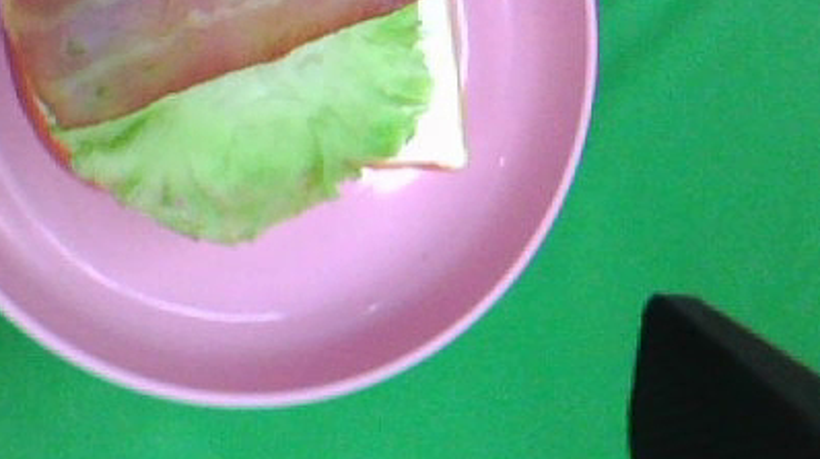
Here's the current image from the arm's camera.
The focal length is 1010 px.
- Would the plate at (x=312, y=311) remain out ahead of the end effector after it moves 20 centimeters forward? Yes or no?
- no
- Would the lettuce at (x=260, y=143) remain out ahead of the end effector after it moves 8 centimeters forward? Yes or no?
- yes
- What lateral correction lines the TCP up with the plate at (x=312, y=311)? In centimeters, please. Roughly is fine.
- 1 centimeter to the right
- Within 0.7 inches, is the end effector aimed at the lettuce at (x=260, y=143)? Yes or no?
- no
